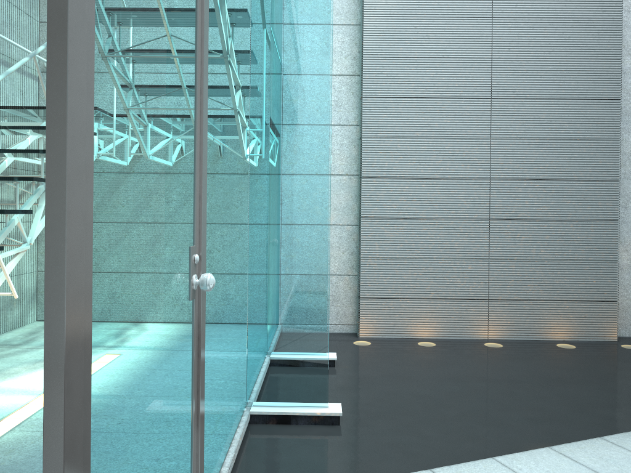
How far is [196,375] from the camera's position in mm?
1514

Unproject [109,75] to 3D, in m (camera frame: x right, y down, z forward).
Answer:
(-0.33, -0.23, 0.88)

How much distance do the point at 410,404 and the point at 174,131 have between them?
2041 millimetres

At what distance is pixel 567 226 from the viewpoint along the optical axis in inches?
166

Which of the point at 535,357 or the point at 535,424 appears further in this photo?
the point at 535,357

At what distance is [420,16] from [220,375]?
3.34 m

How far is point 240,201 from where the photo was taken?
89.6 inches

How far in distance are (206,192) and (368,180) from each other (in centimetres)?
277

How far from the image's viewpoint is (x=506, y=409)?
269cm

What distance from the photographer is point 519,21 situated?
4197mm

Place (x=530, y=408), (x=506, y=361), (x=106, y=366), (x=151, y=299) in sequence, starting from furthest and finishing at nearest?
(x=506, y=361) → (x=530, y=408) → (x=151, y=299) → (x=106, y=366)

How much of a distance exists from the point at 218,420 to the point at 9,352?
2.27m

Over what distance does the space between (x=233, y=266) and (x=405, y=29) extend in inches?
112

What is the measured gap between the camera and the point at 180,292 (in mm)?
1337

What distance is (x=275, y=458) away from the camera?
2.13 metres

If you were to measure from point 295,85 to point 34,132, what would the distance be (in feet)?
5.48

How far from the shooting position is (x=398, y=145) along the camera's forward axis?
4.21m

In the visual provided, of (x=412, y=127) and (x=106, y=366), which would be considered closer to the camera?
(x=106, y=366)

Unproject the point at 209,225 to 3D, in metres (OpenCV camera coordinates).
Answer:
(-0.32, 0.02, 1.65)

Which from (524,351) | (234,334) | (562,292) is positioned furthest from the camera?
(562,292)

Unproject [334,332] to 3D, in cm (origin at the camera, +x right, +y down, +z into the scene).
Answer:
(15, 93, 440)

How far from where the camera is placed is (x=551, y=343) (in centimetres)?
412
